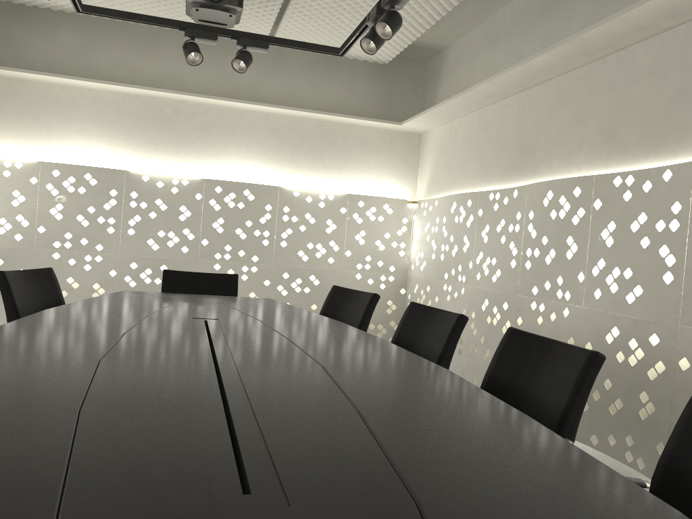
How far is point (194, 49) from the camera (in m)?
3.201
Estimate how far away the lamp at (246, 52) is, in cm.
334.8
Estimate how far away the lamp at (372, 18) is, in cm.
281.1
